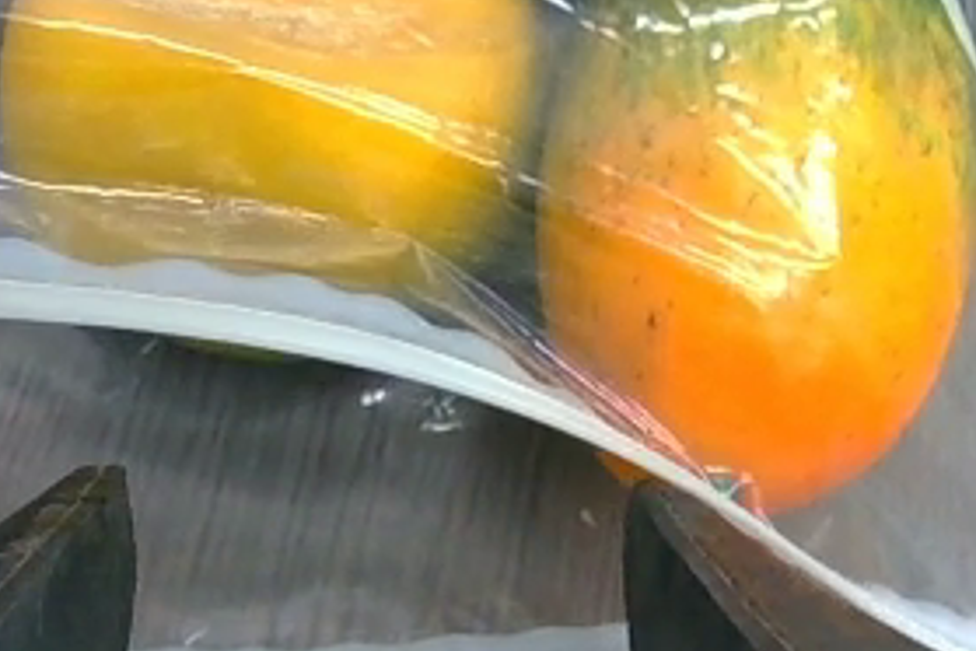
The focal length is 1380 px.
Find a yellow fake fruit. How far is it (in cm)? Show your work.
Location: (267, 57)
Opposite edges: (9, 26), (531, 78)
Apparent size = √((531 - 9)² + (78 - 26)²) = 525 px
Actual size ≈ 6.2 cm
Distance from the camera = focal length × actual size / apparent size = 1380 × 6.2 / 525 = 16.3 cm
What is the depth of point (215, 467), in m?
0.204
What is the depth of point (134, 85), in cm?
15.9
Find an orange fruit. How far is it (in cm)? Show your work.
Location: (764, 145)
Opposite edges: (547, 145), (968, 276)
Apparent size = √((968 - 547)² + (276 - 145)²) = 441 px
Actual size ≈ 5.4 cm
Distance from the camera = focal length × actual size / apparent size = 1380 × 5.4 / 441 = 16.9 cm
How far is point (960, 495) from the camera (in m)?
0.207
